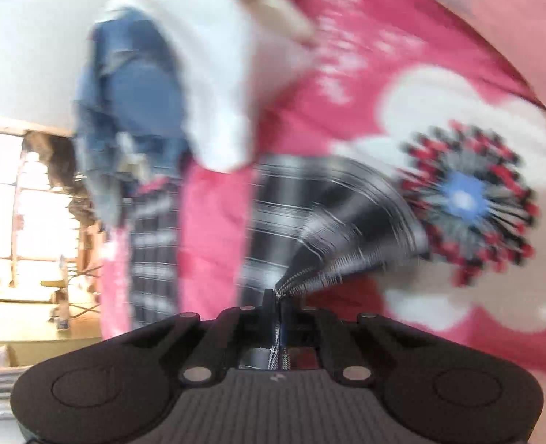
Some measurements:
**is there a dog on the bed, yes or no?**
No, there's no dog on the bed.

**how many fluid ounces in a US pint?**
16 US fluid ounces

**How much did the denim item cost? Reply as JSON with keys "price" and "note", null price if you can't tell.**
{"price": null, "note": "can't tell the price of the denim item from a photo"}

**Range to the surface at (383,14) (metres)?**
0.215 m

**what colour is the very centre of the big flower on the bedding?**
The centre of the flower is blue.

